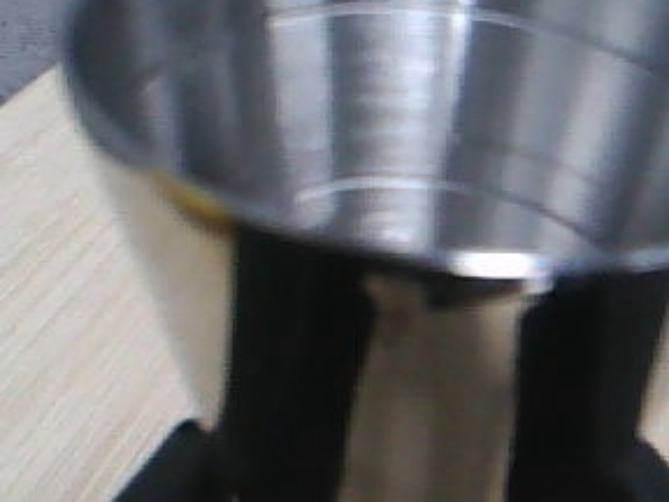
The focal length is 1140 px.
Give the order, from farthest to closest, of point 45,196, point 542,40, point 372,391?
point 45,196
point 542,40
point 372,391

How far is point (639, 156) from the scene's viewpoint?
0.088m

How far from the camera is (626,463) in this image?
0.316ft

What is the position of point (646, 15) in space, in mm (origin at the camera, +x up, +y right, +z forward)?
(18, 24, 84)

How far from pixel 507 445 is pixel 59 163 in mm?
208

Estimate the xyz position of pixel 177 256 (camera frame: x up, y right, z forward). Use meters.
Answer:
(0.000, -0.008, 0.063)

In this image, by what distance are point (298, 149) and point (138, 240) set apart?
1.24 inches

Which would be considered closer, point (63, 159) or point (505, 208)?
point (505, 208)

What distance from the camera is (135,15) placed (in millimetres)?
77

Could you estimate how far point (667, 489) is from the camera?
9.3 centimetres

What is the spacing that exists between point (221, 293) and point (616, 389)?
2.3 centimetres

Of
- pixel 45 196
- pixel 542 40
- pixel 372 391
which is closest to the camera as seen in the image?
pixel 372 391

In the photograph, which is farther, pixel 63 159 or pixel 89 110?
pixel 63 159

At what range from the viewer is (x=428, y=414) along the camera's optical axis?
0.210ft

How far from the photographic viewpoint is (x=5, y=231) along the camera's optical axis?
24.0 cm

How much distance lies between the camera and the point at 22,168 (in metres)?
0.257

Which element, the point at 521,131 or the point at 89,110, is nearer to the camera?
the point at 89,110

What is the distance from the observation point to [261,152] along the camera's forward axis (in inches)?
3.70

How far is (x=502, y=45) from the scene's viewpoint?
0.306 ft

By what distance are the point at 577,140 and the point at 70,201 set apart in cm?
17.4

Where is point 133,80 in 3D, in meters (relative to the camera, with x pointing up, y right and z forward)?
(0.011, -0.013, 0.077)

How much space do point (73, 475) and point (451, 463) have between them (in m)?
0.133
